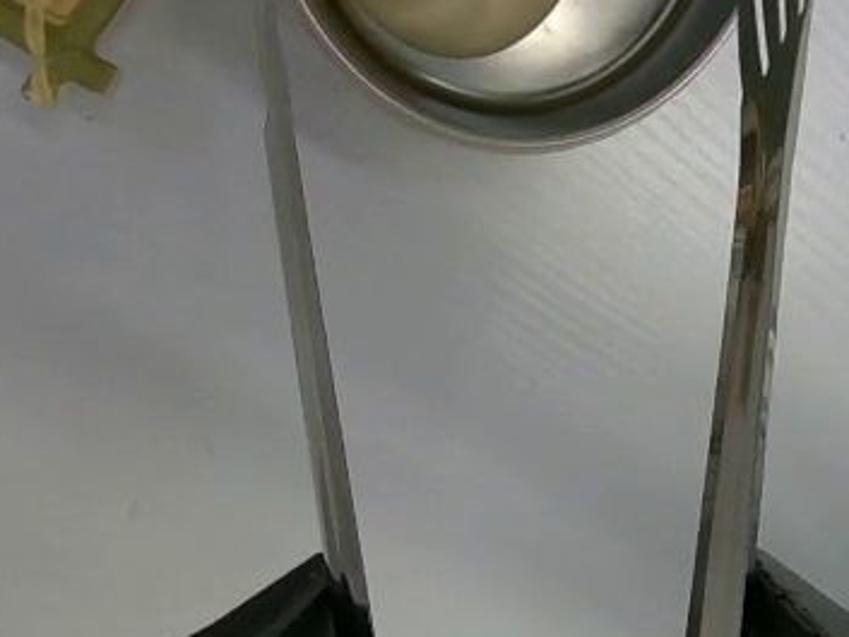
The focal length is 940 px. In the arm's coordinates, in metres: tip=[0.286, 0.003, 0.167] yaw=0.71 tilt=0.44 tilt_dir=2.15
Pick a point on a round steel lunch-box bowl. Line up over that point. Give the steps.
Round steel lunch-box bowl: at (643, 15)
Going straight down, the gripper lands at: (514, 304)
Gap right in the image ≈ 0.036 m
Gap up in the image ≈ 0.081 m
Image right, in the arm's axes = (cos(yaw), sin(yaw)) = (cos(0.71), sin(0.71)) = (0.758, 0.652)
Image up, in the arm's axes = (-sin(yaw), cos(yaw)) = (-0.652, 0.758)
Move = gap right × image right + gap up × image up = 0.036 × (0.758, 0.652) + 0.081 × (-0.652, 0.758) = (-0.026, 0.085) m
Goal = tip + move = (0.286, 0.003) + (-0.026, 0.085) = (0.260, 0.088) m
Distance to move = √((-0.026)² + 0.085²) = 0.089 m
Lined up already (within 0.02 m)? 0.089 ≥ 0.02, so no
